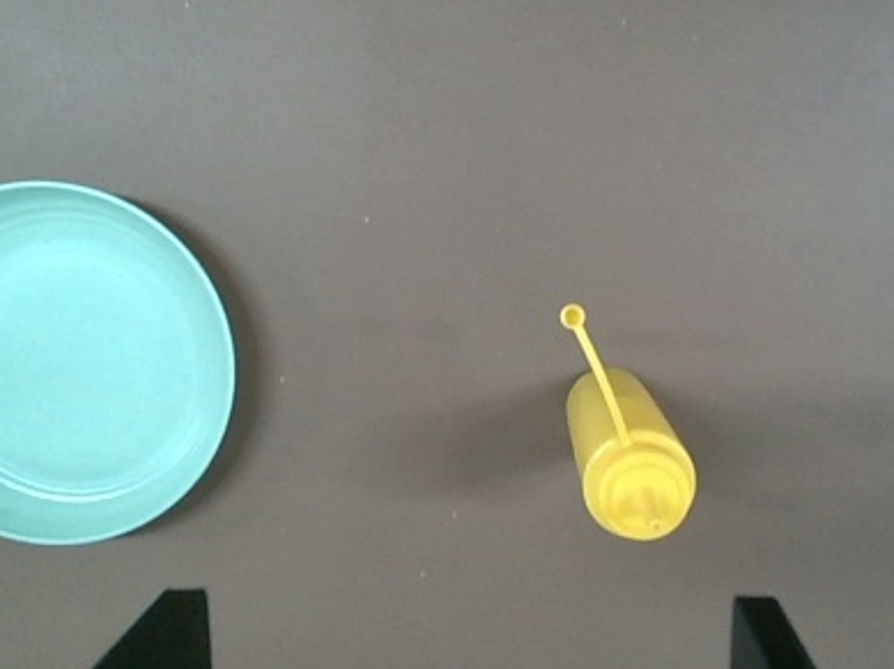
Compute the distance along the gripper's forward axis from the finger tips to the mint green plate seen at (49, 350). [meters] 0.334 m
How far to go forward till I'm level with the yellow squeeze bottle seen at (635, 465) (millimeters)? 197 mm
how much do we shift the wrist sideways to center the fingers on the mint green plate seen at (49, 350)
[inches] 10.2 in to the left
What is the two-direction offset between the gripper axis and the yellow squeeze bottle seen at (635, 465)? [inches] 2.1 in to the right, 1.4 in down
